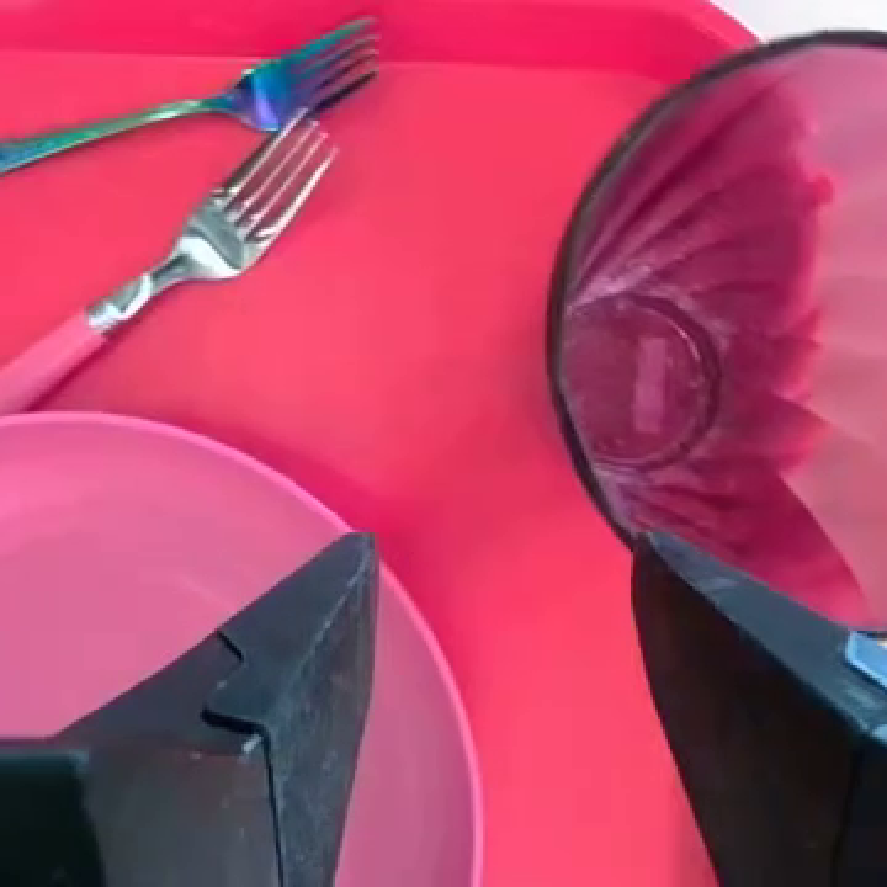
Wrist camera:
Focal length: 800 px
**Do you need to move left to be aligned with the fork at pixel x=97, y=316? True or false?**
true

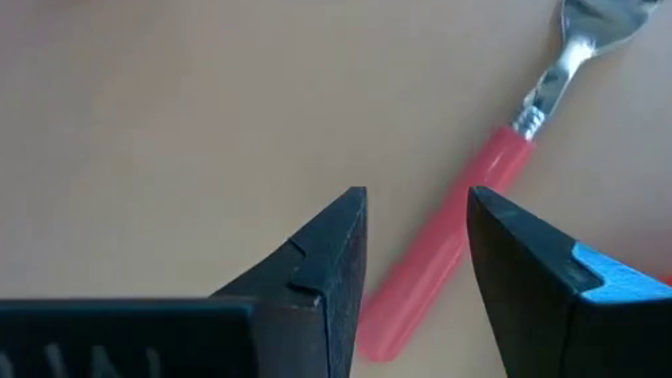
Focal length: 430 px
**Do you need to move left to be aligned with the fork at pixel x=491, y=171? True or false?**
false

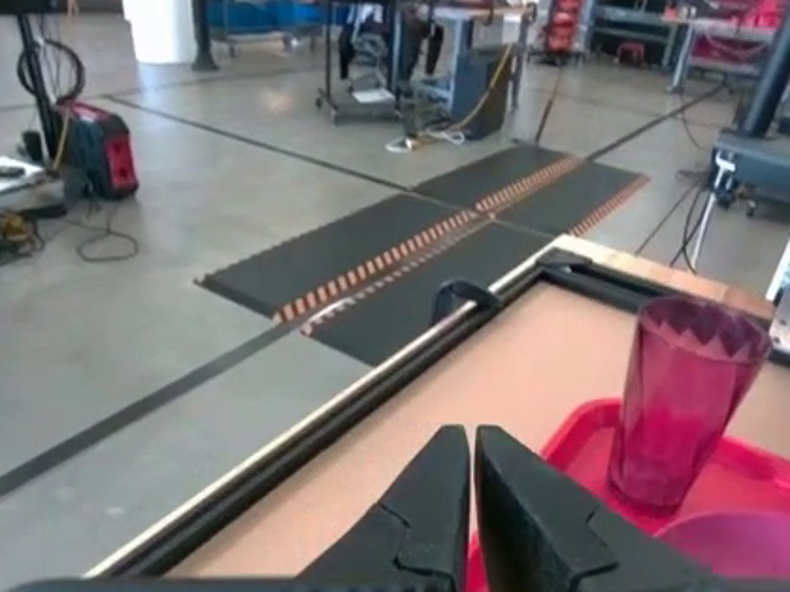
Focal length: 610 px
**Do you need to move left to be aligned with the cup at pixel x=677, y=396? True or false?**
false

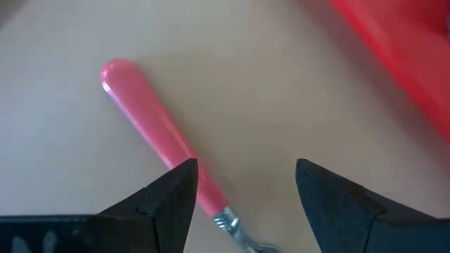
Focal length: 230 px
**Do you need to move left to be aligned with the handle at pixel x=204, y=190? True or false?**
true

